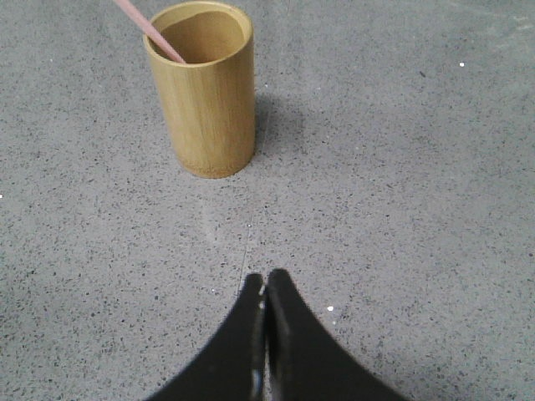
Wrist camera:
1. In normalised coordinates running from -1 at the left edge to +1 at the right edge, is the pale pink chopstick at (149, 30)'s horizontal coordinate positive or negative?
negative
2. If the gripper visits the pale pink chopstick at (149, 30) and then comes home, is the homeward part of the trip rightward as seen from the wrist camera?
yes
